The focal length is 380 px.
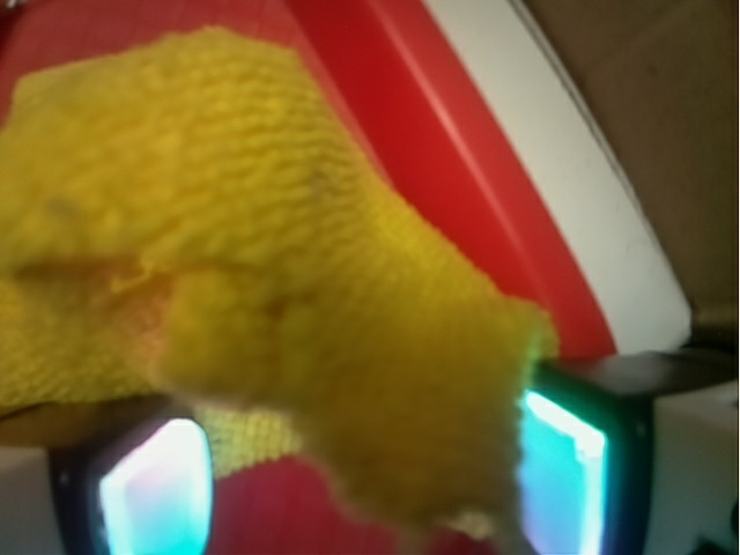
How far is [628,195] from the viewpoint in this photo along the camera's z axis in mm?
93

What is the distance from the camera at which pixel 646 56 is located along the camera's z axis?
0.247ft

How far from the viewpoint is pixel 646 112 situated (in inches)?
3.21

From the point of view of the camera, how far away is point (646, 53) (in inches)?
2.95

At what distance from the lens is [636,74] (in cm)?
7.9

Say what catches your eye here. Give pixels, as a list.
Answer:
- yellow cloth [290, 312]

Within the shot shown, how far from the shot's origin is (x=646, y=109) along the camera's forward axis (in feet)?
0.267

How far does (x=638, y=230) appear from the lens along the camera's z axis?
9.3cm
